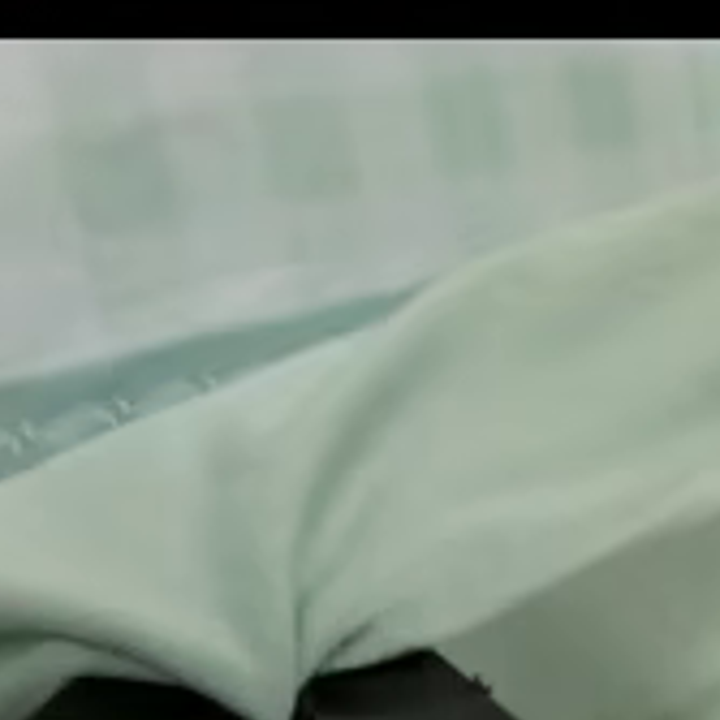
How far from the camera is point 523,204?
454 mm

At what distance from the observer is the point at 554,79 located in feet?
1.52

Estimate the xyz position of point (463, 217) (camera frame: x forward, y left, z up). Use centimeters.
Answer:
(43.7, -4.3, 5.9)

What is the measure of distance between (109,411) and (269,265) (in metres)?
0.08

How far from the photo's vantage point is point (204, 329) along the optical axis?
373 millimetres

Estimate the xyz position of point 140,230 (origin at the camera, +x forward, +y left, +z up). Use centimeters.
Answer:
(36.3, 7.7, 4.6)

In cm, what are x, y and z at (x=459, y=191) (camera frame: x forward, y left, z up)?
(43.7, -4.1, 6.9)

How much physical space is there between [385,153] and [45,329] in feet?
0.51

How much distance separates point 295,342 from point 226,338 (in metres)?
0.03

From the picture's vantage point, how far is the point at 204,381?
0.37 meters

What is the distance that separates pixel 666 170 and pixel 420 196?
13.9 cm

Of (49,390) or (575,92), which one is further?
(575,92)

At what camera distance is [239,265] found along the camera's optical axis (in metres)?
0.38

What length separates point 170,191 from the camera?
0.37m

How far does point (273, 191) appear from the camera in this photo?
39.1 cm

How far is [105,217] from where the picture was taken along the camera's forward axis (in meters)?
0.36

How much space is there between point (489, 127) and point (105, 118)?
167 millimetres

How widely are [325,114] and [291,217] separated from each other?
4.4cm

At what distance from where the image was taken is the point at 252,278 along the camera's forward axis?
1.263 feet
